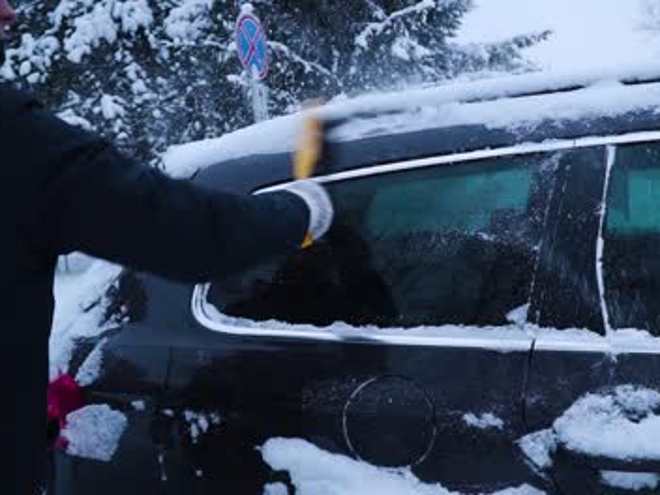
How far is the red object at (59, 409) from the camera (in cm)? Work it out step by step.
Opposite edges: (65, 373), (63, 447)
Real size ≈ 19.6 cm
Size in the image = √((65 − 63)² + (447 − 373)²) = 74 px
Focal length ≈ 680 px
Distance from the camera = focal length × real size ÷ size in the image = 680 × 19.6 ÷ 74 = 180.1 cm
